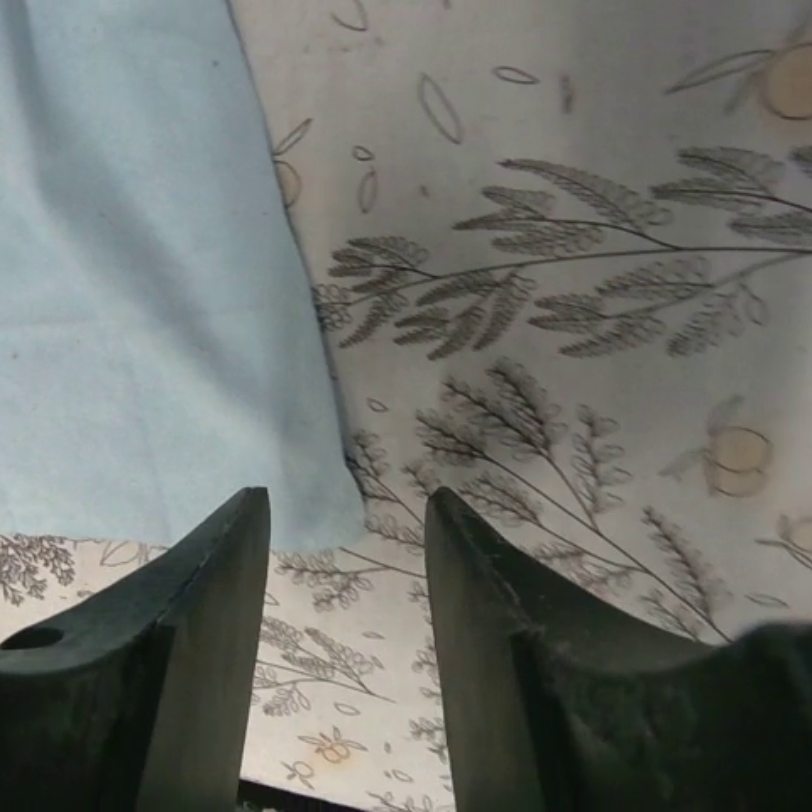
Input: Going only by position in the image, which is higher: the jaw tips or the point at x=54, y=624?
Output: the jaw tips
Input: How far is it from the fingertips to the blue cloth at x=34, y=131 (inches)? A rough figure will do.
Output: 4
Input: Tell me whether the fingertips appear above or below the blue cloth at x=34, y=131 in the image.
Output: below
